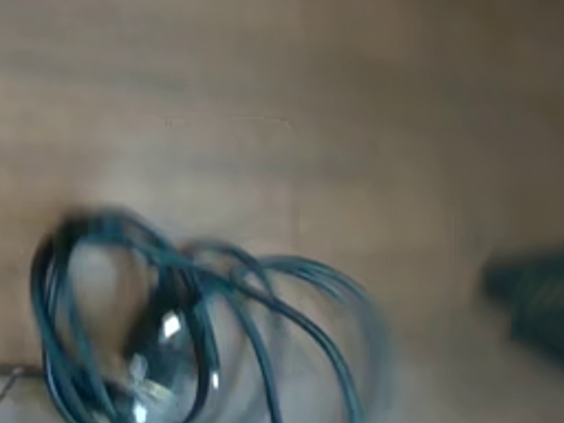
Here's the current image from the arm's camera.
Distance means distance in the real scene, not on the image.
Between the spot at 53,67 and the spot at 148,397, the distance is 17.8 cm.
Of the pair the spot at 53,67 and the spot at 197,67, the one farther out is the spot at 197,67.
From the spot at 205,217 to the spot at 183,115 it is 6.0 cm.
